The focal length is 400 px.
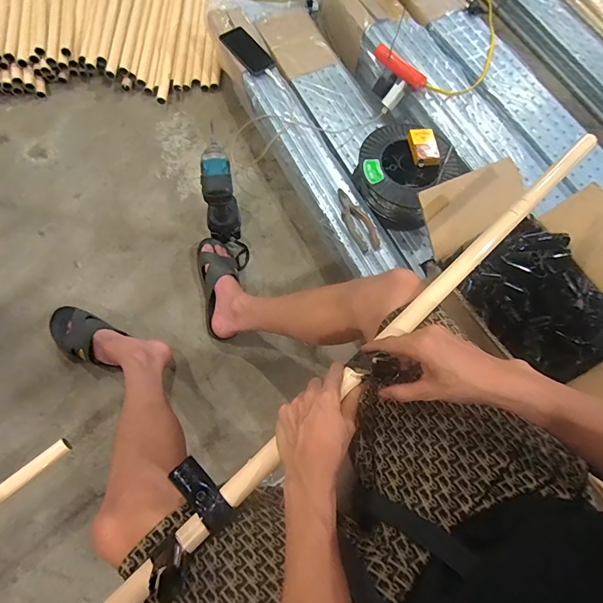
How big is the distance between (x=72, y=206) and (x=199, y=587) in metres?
0.963

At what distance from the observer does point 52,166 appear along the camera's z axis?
1.078m

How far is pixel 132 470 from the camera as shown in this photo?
0.537 m

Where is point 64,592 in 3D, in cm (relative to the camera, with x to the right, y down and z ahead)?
(-44.1, 54.2, 74.8)

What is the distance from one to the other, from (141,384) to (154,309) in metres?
0.272

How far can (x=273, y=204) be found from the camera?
1.087 m

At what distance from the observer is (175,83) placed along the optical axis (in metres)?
1.171

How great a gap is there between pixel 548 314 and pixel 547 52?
1.050m

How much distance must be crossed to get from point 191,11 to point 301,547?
4.867ft

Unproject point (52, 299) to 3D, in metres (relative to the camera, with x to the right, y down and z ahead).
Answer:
(-0.586, -0.004, 0.945)

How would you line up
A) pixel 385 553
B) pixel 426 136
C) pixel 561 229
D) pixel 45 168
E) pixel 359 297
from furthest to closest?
pixel 45 168
pixel 426 136
pixel 561 229
pixel 359 297
pixel 385 553

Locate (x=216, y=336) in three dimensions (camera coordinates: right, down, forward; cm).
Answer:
(-19.6, 8.1, 92.6)

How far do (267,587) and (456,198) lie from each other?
0.711 m

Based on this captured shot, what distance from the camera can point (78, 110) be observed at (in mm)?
1146

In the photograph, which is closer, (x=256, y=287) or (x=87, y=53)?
(x=256, y=287)

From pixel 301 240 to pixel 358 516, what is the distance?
70.6 centimetres

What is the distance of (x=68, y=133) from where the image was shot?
1.117m

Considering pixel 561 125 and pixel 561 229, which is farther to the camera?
pixel 561 125

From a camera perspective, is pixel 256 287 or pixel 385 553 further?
pixel 256 287

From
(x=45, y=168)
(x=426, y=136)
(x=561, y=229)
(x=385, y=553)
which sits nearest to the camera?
(x=385, y=553)

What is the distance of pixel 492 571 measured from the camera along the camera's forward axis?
1.200ft

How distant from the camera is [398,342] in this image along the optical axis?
435 millimetres

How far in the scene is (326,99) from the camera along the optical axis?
1.116m
